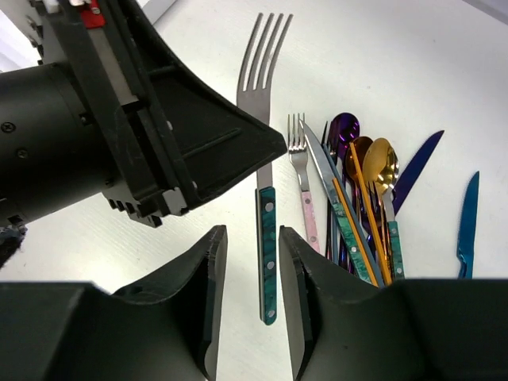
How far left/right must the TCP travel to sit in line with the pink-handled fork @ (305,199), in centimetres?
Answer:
Right: 6.5cm
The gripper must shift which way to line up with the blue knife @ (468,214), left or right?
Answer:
Right
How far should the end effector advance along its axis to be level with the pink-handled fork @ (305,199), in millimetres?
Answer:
160mm
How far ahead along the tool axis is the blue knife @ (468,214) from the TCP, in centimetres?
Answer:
15.1cm
